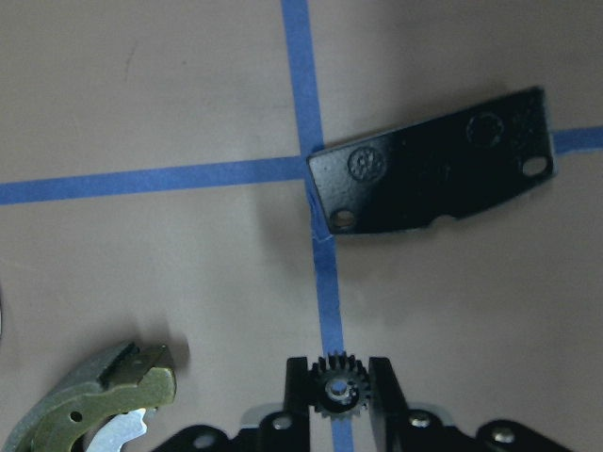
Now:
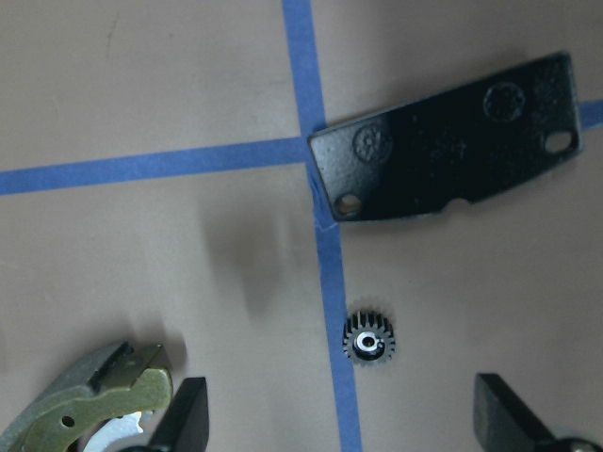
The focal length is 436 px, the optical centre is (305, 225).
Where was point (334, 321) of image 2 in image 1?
[328, 326]
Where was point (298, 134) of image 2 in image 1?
[298, 153]
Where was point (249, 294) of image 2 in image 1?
[249, 299]
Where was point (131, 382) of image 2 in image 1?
[138, 380]
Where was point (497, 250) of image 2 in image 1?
[479, 264]
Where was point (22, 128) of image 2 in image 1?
[43, 142]
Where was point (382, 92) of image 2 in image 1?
[376, 118]
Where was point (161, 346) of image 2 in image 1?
[166, 346]
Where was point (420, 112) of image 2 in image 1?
[409, 137]
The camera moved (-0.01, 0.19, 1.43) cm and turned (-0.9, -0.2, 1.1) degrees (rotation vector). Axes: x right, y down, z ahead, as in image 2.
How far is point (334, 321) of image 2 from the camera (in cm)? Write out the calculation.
In image 1: (328, 326)
Lens distortion: small
Without the rotation = (328, 326) rotated by (0.9, 0.2, -1.1) degrees = (331, 318)
Parallax in x = 331 − 334 = -3 px, too small to triangulate
Depth by eye ≈ 18.4 cm
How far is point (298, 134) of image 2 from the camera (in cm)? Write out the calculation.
In image 1: (298, 153)
Lens distortion: small
Without the rotation = (298, 153) rotated by (0.9, 0.2, -1.1) degrees = (298, 146)
Parallax in y = 146 − 134 = 12 px
Pixels from centre = 146 − 225 = -79 px
Depth = (focal length × move down − pixels from centre × move ahead) ÷ parallax = (436 × 0.19 − (-79) × 1.43) ÷ 12 = (82.84 − (-112.97)) ÷ 12 = 195.81 ÷ 12 = 16.3 cm
